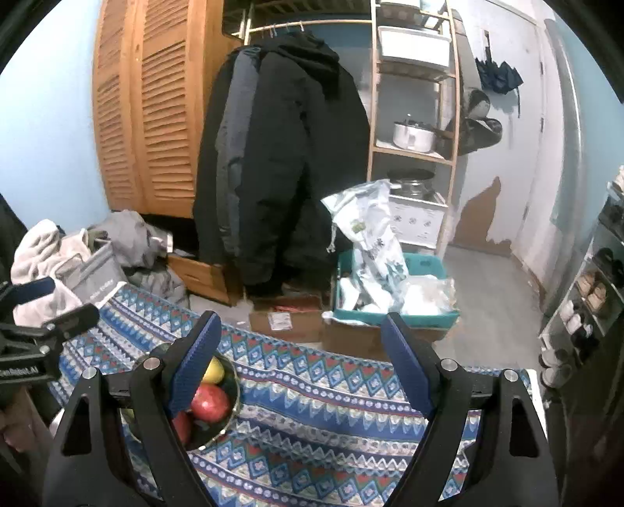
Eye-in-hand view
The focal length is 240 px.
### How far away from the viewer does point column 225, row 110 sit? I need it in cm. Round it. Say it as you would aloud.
Fifty-eight centimetres

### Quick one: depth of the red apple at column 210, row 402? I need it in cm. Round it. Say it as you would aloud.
Thirty centimetres

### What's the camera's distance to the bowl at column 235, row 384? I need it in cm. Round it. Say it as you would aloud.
Thirty-five centimetres

